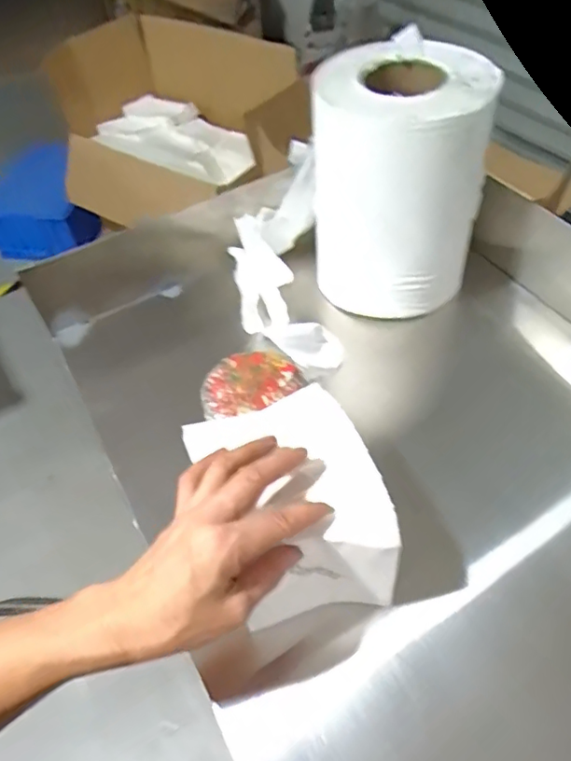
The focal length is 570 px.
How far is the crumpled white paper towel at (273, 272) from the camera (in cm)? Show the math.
Edges: (293, 142), (327, 372)
Actual size ≈ 27.2 cm
Size in pixels = √((327 - 293)² + (372 - 142)²) = 232 px
Depth = focal length · actual size / size in pixels = 570 · 27.2 / 232 = 66.8 cm
